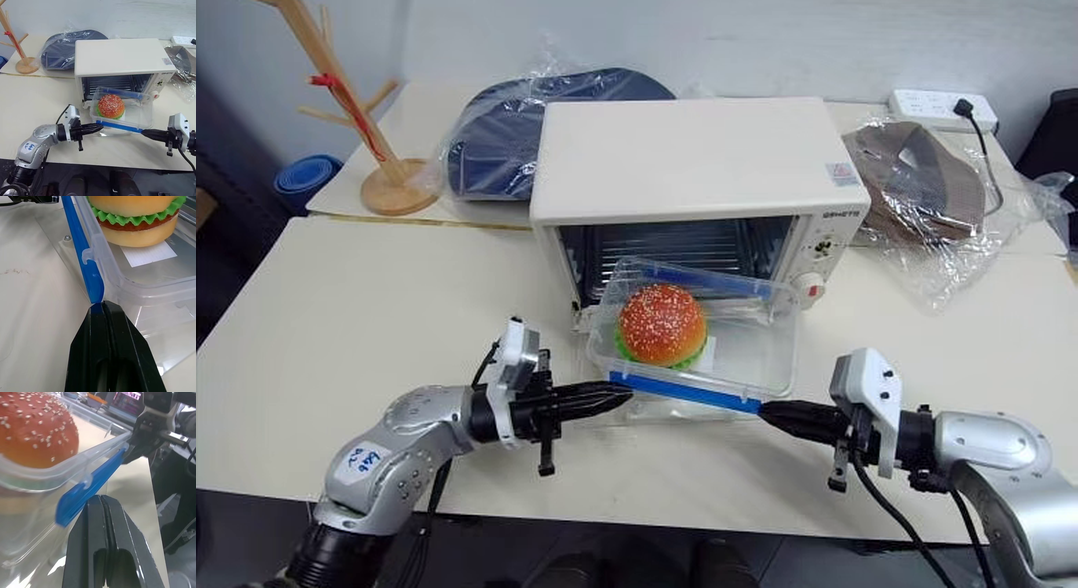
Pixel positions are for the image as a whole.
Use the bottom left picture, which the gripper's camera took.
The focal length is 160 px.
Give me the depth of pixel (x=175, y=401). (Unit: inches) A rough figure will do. 9 in
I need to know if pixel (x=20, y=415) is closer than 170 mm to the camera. yes
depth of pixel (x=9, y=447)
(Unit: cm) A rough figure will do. 11 cm
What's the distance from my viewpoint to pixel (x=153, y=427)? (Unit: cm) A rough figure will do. 27 cm
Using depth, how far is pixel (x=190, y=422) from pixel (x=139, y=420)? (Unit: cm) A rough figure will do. 12 cm
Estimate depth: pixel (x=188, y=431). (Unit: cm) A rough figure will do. 33 cm
